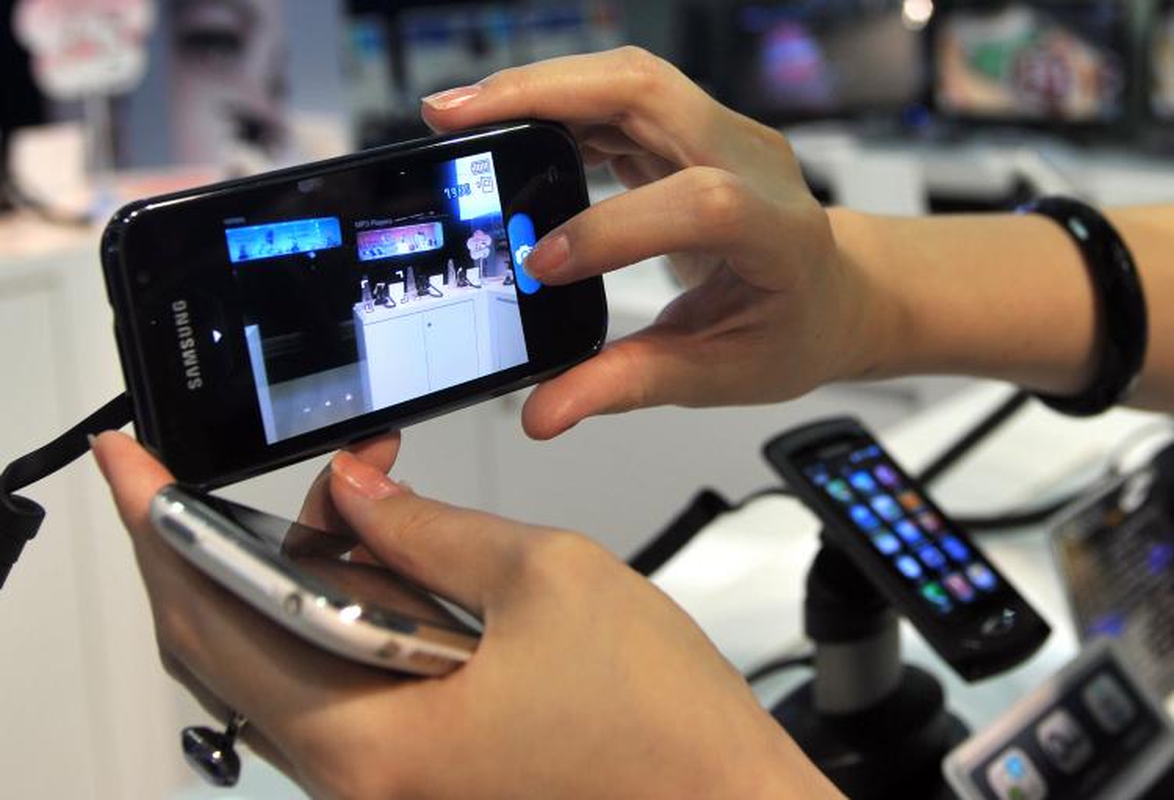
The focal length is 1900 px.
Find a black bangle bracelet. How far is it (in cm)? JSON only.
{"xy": [1109, 306], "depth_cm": 67.3}
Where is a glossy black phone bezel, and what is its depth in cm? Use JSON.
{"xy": [229, 393], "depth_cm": 45.8}
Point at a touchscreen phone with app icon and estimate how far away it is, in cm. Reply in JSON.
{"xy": [910, 547], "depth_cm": 60.9}
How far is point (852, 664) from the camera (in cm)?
61.6
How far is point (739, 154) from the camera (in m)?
0.536
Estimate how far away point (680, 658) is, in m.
0.425
